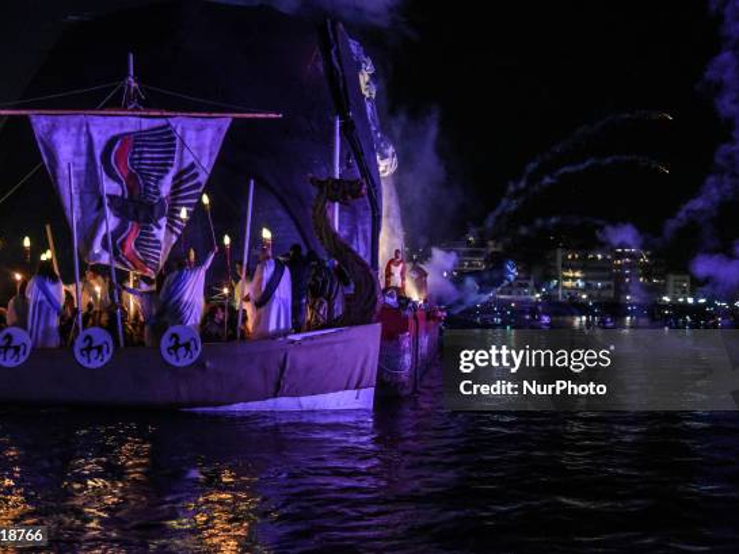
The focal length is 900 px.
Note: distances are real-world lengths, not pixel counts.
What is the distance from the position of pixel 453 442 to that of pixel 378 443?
59.0 inches

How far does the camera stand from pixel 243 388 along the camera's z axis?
18279mm

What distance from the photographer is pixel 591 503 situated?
11.4m

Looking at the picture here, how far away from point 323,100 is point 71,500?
2957cm

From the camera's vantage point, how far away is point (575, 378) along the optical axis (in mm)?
31740

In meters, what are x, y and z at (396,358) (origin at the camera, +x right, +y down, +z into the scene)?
(0.69, 2.06, 22.78)

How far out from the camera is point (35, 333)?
65.0 ft

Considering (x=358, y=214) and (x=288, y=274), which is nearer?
(x=288, y=274)

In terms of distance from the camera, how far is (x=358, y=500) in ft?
37.3

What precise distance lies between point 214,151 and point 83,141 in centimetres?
298

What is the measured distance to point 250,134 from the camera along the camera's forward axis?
36.1 metres

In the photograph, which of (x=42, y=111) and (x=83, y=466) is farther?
(x=42, y=111)

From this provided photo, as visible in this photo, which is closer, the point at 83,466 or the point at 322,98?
the point at 83,466

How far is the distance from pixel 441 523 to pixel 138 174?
1298 centimetres

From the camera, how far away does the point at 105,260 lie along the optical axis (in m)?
20.0

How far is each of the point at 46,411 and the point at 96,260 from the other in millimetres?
3412

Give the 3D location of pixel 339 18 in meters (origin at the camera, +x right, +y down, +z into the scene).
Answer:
(-1.44, -12.48, 43.31)

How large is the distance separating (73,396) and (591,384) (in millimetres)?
17603

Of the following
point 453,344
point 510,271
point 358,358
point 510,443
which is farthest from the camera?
point 453,344

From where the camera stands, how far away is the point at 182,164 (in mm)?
20997

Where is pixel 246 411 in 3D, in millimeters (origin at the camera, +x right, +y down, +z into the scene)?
(-2581, 2808, 18795)

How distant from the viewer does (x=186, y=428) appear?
55.8 feet

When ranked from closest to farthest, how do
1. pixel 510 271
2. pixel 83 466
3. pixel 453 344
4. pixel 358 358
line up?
pixel 83 466, pixel 358 358, pixel 510 271, pixel 453 344
